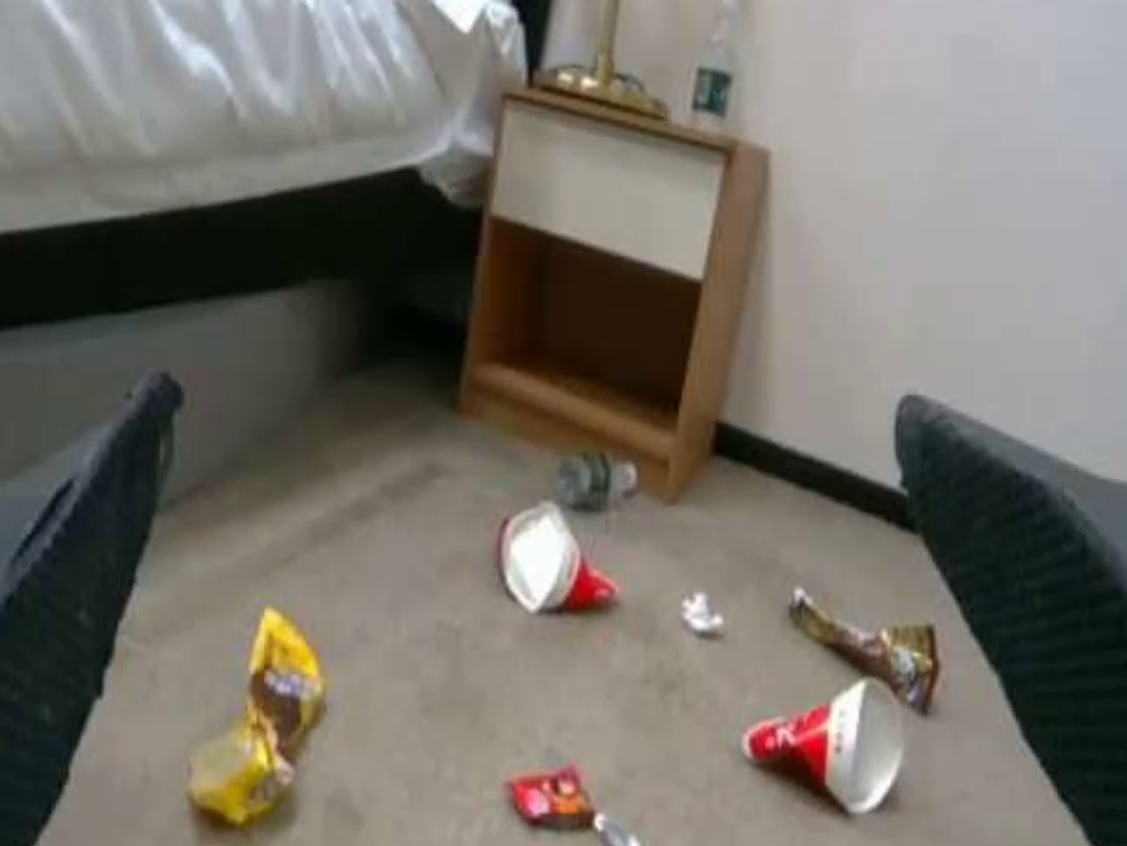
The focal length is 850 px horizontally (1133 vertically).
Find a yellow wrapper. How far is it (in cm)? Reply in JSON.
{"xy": [239, 770], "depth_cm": 61.2}
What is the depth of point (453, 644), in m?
0.882
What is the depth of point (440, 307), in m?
1.708
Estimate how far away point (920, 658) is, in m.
0.964
